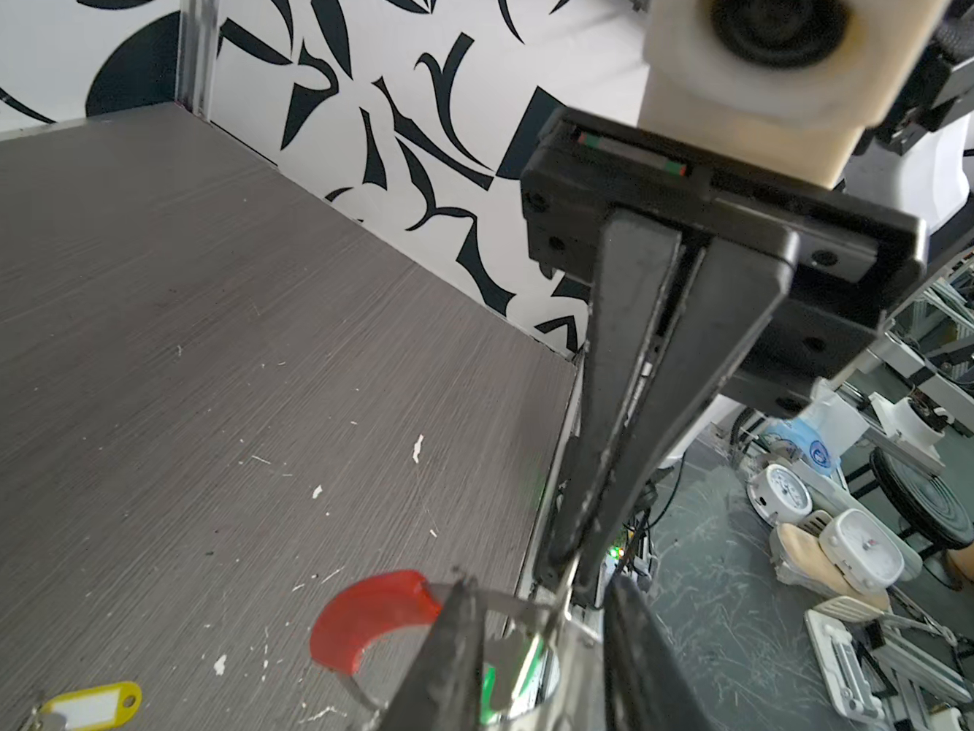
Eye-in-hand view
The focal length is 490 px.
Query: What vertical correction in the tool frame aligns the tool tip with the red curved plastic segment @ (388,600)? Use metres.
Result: The up/down move of the end effector in its own frame that lines it up with the red curved plastic segment @ (388,600) is 0.033 metres down.
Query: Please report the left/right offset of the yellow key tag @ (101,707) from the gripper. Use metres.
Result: The side offset from the fingertips to the yellow key tag @ (101,707) works out to 0.267 metres left.
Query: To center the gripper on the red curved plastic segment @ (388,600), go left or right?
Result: For alignment with the red curved plastic segment @ (388,600), the direction of travel is left.
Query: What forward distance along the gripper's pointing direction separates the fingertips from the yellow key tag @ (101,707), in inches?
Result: The approach depth from the fingertips to the yellow key tag @ (101,707) is about 4.4 inches.
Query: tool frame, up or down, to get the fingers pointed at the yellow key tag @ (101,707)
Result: In the gripper's own frame, the vertical direction toward the yellow key tag @ (101,707) is down.
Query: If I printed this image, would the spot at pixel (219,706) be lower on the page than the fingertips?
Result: Yes.
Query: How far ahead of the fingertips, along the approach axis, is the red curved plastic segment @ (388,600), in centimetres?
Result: Along the gripper's pointing direction, the red curved plastic segment @ (388,600) lies ahead of the fingertips by 2.6 centimetres.
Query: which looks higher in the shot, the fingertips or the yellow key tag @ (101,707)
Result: In the shot, the fingertips appear higher than the yellow key tag @ (101,707).
